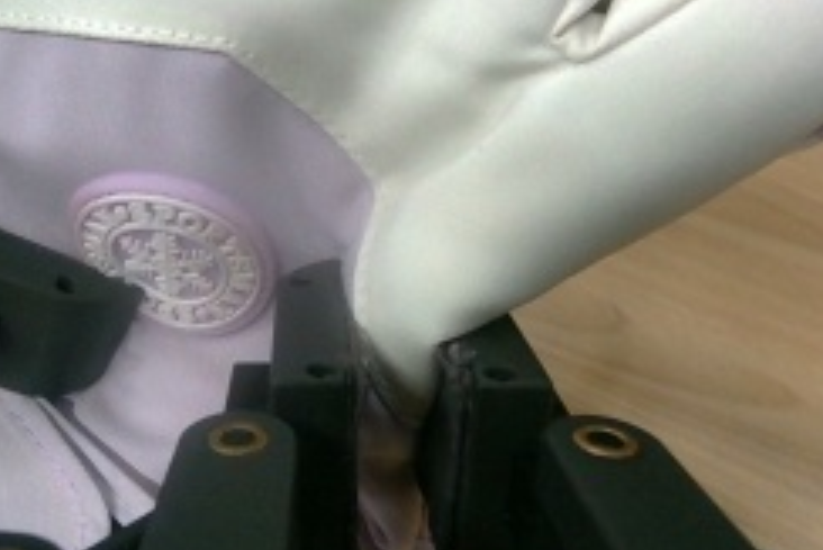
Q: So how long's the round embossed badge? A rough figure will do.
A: About 3 centimeters
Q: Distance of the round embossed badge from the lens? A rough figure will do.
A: About 10 centimeters
